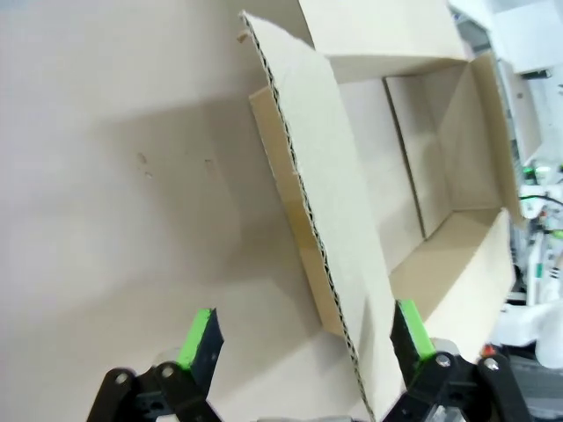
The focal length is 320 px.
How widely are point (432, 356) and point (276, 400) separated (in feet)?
0.836

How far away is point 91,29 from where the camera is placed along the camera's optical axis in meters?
0.197

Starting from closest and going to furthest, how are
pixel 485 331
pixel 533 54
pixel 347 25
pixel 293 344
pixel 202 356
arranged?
pixel 202 356 → pixel 347 25 → pixel 293 344 → pixel 485 331 → pixel 533 54

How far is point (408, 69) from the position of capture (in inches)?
14.46

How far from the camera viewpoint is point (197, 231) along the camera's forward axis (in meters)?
0.253

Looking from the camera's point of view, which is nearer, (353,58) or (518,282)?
(353,58)

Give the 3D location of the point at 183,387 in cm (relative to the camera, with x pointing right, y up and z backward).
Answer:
(-3.0, -5.3, -8.7)

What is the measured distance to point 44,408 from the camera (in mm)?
166

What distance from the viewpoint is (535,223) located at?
5.232ft

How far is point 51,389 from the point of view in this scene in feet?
0.566

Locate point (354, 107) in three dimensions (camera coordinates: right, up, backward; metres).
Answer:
(0.088, 0.131, -0.367)

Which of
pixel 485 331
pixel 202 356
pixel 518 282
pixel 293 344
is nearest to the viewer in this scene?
pixel 202 356

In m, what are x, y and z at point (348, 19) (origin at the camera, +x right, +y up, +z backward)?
(0.056, 0.162, -0.226)

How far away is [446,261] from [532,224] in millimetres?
1793

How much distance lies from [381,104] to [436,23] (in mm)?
141

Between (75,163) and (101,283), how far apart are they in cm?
9.0

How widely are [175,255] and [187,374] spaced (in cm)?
15.7

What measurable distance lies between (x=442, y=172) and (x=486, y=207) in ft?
0.322

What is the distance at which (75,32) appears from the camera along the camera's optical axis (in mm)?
189

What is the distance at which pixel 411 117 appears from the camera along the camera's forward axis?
17.20 inches

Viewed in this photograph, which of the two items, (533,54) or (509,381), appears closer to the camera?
(509,381)

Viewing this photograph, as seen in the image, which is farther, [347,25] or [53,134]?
[347,25]

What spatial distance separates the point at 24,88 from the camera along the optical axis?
169 mm
